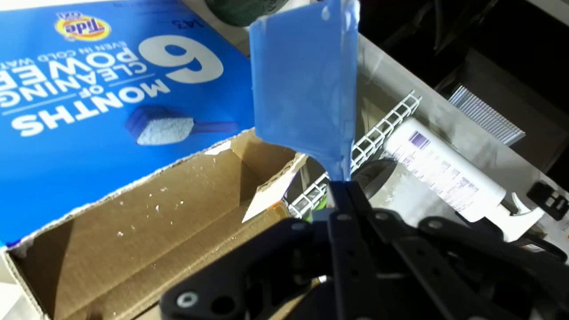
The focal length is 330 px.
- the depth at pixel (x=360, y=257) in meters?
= 0.095
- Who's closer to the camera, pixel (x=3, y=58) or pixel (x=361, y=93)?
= pixel (x=3, y=58)
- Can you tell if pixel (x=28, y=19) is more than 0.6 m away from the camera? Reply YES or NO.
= NO
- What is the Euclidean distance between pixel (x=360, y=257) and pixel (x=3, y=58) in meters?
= 0.339
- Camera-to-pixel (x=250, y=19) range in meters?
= 0.561
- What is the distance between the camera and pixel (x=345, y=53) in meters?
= 0.145
